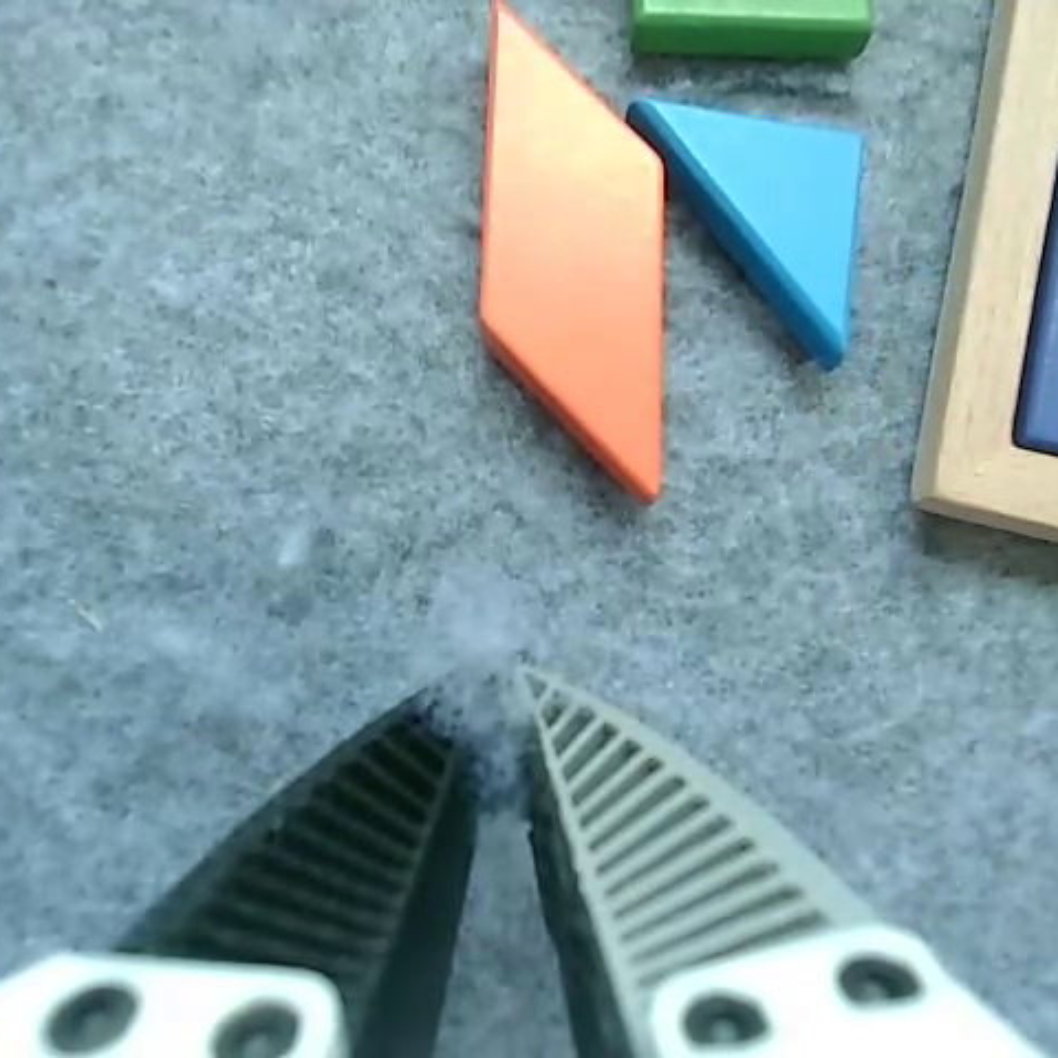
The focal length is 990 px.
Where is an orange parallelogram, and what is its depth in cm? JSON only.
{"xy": [571, 230], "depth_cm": 13.7}
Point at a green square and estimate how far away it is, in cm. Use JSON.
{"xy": [697, 38], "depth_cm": 14.6}
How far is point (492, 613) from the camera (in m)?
0.138
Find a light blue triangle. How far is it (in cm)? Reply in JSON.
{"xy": [772, 186], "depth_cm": 13.9}
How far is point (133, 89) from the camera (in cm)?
14.7
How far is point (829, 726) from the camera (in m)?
0.137
